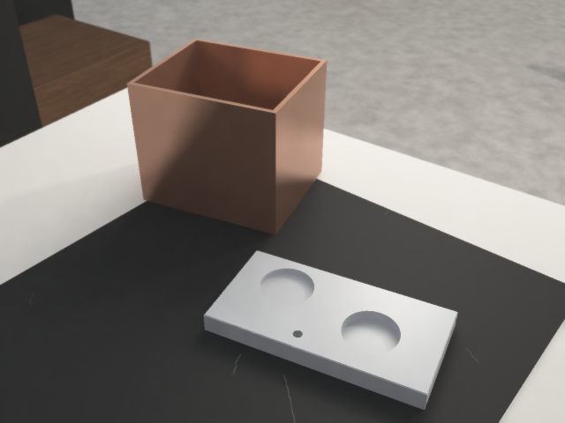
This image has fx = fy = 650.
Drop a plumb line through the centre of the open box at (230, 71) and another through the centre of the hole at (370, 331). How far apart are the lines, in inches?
6.5

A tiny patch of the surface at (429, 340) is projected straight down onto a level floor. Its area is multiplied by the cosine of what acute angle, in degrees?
0

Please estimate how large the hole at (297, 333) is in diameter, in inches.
0.2

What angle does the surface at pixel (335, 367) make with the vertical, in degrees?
1

